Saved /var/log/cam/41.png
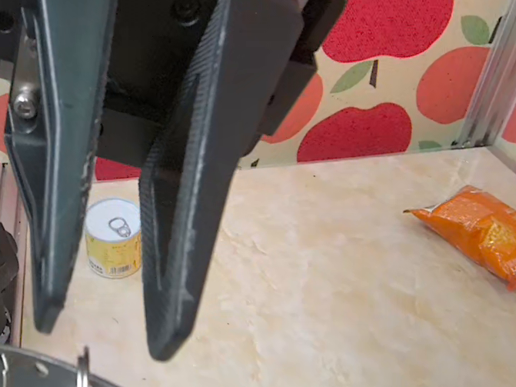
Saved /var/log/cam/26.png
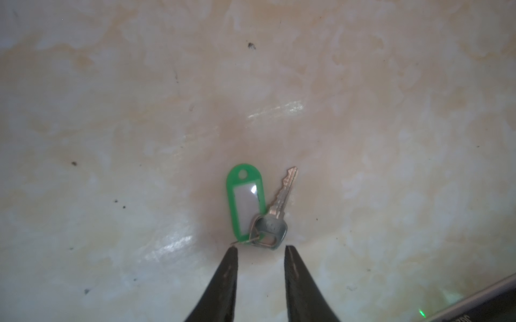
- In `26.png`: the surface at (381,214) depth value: 13.1 cm.
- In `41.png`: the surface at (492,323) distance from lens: 67.6 cm.
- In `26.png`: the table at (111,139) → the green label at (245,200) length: 8.2 cm.
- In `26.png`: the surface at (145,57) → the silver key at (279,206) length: 11.2 cm.
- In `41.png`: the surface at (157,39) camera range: 13.9 cm.
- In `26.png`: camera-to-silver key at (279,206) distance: 11.8 cm.
